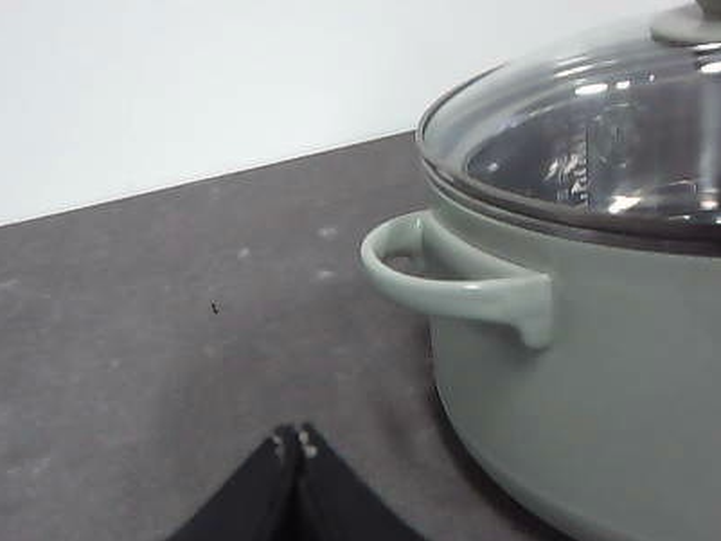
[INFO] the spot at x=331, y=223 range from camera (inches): 24.9
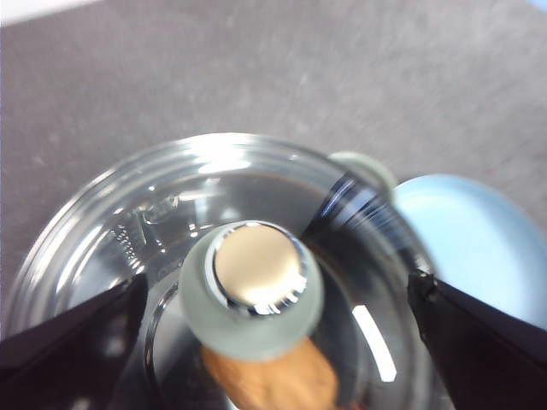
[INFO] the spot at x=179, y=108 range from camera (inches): 18.7
